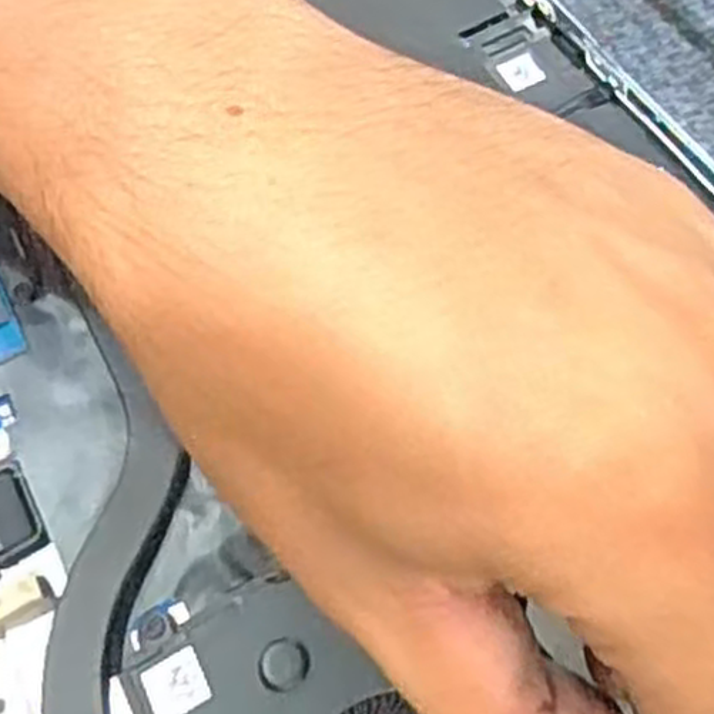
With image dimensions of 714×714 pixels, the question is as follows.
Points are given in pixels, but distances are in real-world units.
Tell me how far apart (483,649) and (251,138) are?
7.7cm

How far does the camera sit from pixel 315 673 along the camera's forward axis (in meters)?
0.190

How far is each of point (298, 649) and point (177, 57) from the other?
11.3 cm

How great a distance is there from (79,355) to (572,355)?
0.142 metres

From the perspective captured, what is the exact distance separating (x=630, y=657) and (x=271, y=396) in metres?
0.051

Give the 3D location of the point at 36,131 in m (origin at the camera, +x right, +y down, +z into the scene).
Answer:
(-0.042, -0.030, 0.131)

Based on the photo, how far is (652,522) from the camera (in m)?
0.106

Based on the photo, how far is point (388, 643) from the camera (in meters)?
0.144

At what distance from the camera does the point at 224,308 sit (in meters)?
0.123

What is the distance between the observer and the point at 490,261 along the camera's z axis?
0.117m

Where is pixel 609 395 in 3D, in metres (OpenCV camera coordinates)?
(0.028, 0.004, 0.108)

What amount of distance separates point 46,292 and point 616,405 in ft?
0.523

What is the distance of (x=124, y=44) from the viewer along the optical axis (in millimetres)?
131

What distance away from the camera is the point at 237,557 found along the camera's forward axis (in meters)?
0.202

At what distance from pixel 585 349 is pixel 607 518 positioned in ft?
0.060

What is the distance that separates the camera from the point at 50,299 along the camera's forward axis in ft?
0.756

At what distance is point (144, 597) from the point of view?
0.201 metres

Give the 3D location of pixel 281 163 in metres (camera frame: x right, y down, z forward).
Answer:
(-0.010, -0.025, 0.125)
